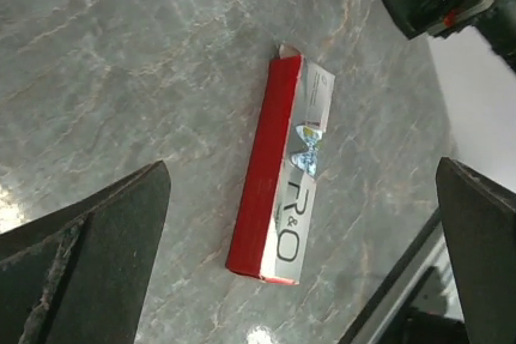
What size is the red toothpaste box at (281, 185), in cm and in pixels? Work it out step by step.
True span ≈ 18.4 cm
Endpoints: (261, 279), (309, 61)
Apparent span = √((309 - 261)² + (279 - 61)²) = 223 px
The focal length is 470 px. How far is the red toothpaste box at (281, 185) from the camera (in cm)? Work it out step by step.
Distance from the camera = focal length · true span / apparent span = 470 · 18.4 / 223 = 38.8 cm
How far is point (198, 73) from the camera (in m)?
0.372
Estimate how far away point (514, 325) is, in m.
0.094
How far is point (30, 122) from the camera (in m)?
0.277
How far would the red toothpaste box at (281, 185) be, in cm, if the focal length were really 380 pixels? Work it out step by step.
Distance from the camera = focal length · true span / apparent span = 380 · 18.4 / 223 = 31.4 cm
